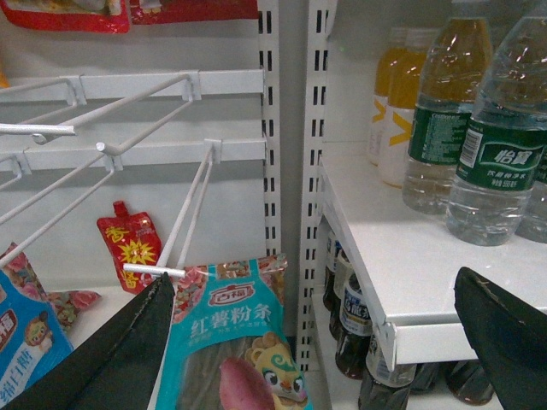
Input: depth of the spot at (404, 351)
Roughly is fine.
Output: 25 cm
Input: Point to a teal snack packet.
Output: (244, 342)
